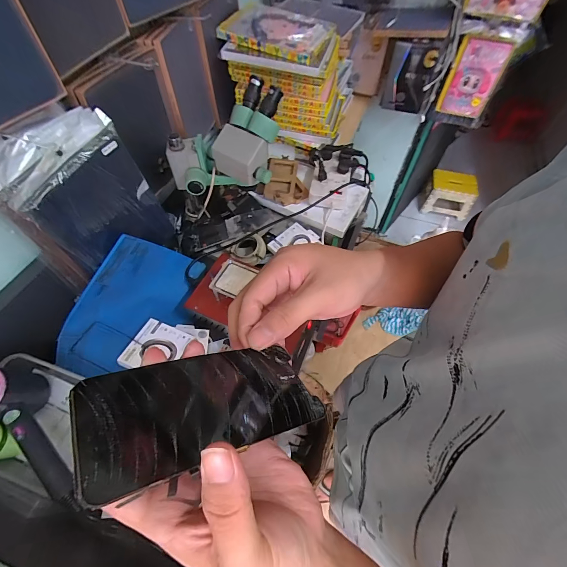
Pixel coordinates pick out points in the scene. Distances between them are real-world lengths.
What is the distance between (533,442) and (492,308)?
9.0cm

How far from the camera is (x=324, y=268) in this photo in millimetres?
249

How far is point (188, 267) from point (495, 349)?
671 mm

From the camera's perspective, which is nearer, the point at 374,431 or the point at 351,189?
the point at 374,431

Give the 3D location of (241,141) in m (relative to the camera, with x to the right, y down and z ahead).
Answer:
(-0.097, -0.325, 0.697)

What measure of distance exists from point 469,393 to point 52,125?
656 mm

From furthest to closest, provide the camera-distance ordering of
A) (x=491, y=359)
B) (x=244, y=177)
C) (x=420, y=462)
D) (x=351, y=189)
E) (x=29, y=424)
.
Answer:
(x=351, y=189), (x=244, y=177), (x=29, y=424), (x=420, y=462), (x=491, y=359)

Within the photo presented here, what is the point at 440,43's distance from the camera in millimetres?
934

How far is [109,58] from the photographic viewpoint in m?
0.60

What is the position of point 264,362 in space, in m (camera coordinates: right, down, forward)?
(-0.014, 0.058, 0.225)

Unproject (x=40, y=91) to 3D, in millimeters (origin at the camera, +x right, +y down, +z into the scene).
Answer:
(-374, -296, 468)

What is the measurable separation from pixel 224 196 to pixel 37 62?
49.1 cm

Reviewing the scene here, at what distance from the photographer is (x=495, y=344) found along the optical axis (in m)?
0.21

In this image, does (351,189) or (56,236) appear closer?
(56,236)

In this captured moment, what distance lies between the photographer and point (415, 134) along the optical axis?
4.389ft

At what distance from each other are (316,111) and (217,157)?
1.153 ft

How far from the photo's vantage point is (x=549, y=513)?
0.498 feet

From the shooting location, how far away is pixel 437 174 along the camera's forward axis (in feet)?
6.30

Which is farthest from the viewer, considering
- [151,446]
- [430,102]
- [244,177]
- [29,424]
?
[430,102]

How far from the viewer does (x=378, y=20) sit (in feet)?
3.17

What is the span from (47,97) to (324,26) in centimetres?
72.7

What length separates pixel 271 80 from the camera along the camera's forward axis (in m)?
0.87
